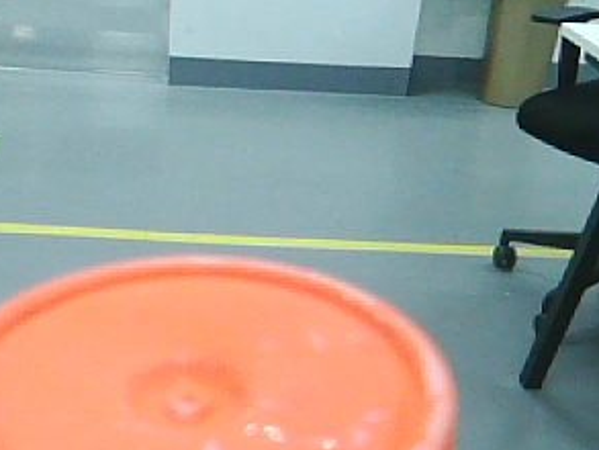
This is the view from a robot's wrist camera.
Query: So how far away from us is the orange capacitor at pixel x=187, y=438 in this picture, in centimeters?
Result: 7.5 cm
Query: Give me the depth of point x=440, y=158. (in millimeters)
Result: 3396 mm
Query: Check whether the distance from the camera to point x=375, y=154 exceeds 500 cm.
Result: no
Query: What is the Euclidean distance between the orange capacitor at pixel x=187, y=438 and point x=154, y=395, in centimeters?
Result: 0.6 cm
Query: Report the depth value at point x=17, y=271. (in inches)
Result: 91.8 in
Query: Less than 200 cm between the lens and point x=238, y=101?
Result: no
